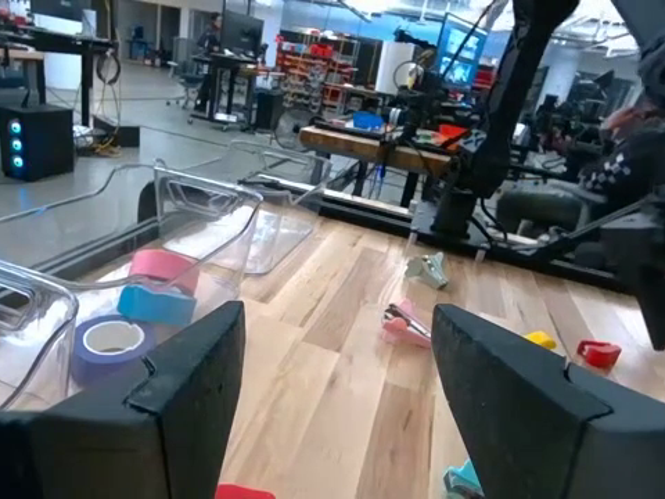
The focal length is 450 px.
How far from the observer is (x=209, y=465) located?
0.256ft

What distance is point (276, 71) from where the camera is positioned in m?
4.491

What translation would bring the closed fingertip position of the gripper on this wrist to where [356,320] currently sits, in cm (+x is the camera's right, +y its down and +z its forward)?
(2.2, 5.6, 36.9)

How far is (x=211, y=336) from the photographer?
0.272ft

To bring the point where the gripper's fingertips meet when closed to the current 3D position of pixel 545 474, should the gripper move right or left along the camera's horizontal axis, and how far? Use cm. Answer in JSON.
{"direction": "right", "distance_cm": 2.9}

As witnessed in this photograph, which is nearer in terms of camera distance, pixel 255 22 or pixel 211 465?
pixel 211 465

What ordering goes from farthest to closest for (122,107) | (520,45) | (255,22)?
(122,107)
(255,22)
(520,45)

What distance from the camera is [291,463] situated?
28.9 centimetres

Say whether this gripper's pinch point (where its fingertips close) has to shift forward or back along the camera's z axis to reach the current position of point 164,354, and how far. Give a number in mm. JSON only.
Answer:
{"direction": "back", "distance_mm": 35}

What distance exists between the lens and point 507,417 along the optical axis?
7.7 cm

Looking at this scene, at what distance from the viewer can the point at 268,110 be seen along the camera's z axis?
4.702 metres

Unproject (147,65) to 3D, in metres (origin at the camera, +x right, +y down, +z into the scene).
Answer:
(-2.114, -2.095, 4.973)

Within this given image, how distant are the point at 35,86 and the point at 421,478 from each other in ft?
13.922

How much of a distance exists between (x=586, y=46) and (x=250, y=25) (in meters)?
3.041

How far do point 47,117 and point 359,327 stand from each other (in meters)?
3.659

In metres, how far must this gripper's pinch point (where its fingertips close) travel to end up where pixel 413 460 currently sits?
0.246

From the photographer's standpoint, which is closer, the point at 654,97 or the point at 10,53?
the point at 654,97

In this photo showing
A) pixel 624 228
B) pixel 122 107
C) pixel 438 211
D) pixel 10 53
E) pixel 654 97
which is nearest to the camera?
pixel 624 228

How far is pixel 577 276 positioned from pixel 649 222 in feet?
1.176

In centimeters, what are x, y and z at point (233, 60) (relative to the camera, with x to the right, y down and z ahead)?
(-104.3, -197.8, 463.5)

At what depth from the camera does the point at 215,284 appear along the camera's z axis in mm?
471

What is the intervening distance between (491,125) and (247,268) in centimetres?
40.5

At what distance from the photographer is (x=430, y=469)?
0.310 meters

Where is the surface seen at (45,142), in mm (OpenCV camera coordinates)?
(-2178, -814, 3235)

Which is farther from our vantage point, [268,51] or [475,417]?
[268,51]

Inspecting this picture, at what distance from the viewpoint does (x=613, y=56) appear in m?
3.650

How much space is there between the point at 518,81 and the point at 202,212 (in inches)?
18.38
